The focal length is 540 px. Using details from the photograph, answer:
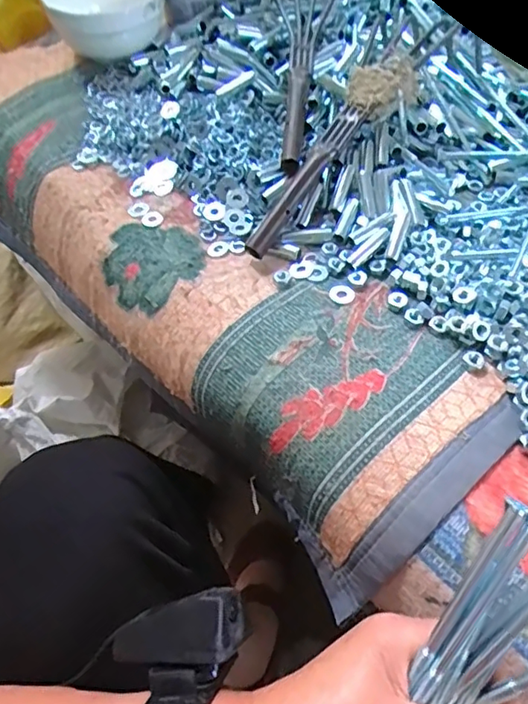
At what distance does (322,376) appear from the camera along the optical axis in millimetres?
362

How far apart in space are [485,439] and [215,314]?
0.673ft

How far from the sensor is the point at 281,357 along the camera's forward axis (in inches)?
14.68

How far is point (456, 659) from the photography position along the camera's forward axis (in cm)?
23.6

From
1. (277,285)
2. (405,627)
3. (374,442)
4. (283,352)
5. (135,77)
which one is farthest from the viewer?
(135,77)

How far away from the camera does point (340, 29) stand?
0.55 m

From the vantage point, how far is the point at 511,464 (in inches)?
13.02

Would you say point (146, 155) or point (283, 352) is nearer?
point (283, 352)

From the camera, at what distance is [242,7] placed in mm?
589

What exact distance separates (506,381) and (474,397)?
0.03 meters

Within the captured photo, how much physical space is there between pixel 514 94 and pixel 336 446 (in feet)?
1.30

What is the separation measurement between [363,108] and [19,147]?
339 millimetres

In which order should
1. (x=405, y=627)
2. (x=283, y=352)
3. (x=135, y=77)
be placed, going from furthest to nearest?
(x=135, y=77), (x=283, y=352), (x=405, y=627)

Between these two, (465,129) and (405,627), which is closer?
(405,627)

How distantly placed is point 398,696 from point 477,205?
372 mm

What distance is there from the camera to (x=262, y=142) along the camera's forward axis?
49.4 cm

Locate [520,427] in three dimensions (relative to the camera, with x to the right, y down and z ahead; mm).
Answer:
(164, 48, 341)

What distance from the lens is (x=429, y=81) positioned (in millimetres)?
509

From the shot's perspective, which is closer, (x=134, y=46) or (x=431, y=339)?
(x=431, y=339)

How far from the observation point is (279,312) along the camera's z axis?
39.7cm

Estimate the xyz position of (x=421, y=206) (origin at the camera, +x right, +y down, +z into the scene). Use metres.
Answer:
(0.129, -0.119, 0.438)

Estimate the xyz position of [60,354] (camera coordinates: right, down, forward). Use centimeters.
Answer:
(-29.4, 0.3, 78.1)

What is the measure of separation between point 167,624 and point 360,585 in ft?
0.40
